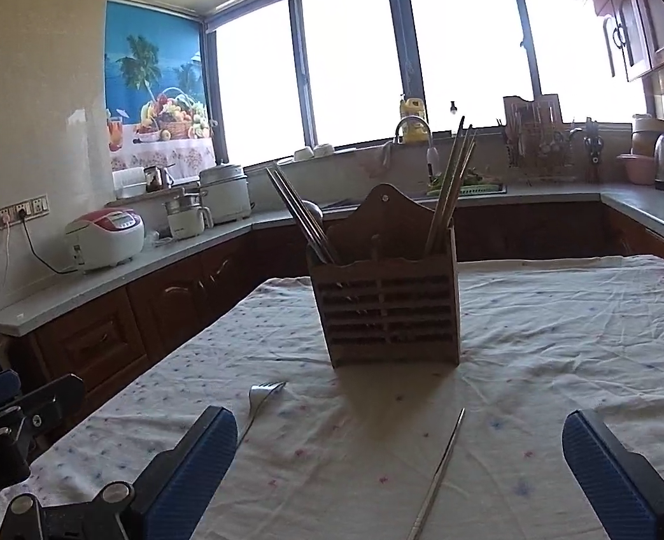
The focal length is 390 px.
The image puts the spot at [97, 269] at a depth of 4.3 feet.
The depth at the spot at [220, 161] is 8.3 feet.
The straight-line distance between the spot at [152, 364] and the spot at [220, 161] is 5.6 feet.
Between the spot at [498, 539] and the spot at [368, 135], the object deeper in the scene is the spot at [368, 135].
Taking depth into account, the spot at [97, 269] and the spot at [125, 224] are 0.7 feet apart.
